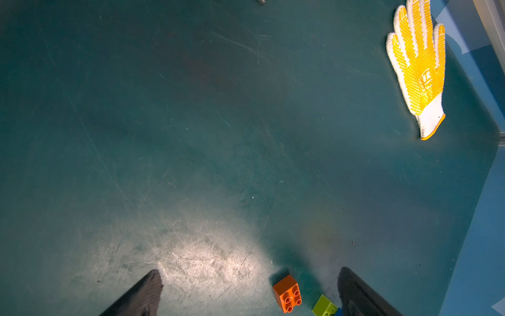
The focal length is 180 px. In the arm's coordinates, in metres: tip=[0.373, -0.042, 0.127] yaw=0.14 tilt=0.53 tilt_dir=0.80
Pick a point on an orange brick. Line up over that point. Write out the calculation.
Orange brick: at (286, 289)
Where the gripper would land: (207, 199)
Gap right in the picture ≈ 0.099 m
Gap up in the picture ≈ -0.128 m
Picture right, in the arm's axes = (cos(yaw), sin(yaw)) = (cos(0.14), sin(0.14)) = (0.990, 0.140)
Picture up, in the arm's axes = (-sin(yaw), cos(yaw)) = (-0.140, 0.990)
Move = gap right × picture right + gap up × picture up = 0.099 × (0.990, 0.140) + (-0.128) × (-0.140, 0.990) = (0.116, -0.113) m
Goal = tip + move = (0.373, -0.042) + (0.116, -0.113) = (0.489, -0.155) m
Length of the move = √(0.116² + (-0.113)²) = 0.162 m
Lined up to begin with (within 0.02 m)? 0.162 ≥ 0.02, so no
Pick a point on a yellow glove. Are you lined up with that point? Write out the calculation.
Yellow glove: at (416, 55)
Where the gripper would land: (207, 199)
Gap right in the picture ≈ 0.339 m
Gap up in the picture ≈ 0.185 m
Picture right, in the arm's axes = (cos(yaw), sin(yaw)) = (cos(0.14), sin(0.14)) = (0.990, 0.140)
Picture up, in the arm's axes = (-sin(yaw), cos(yaw)) = (-0.140, 0.990)
Move = gap right × picture right + gap up × picture up = 0.339 × (0.990, 0.140) + 0.185 × (-0.140, 0.990) = (0.310, 0.231) m
Goal = tip + move = (0.373, -0.042) + (0.310, 0.231) = (0.683, 0.189) m
Length of the move = √(0.310² + 0.231²) = 0.387 m
Lined up (within 0.02 m)? 0.387 ≥ 0.02, so no
